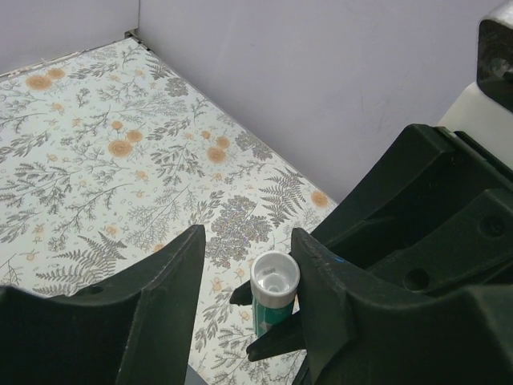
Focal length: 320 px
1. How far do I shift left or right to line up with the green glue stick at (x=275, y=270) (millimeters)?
11mm right.
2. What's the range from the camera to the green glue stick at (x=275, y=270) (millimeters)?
124mm.
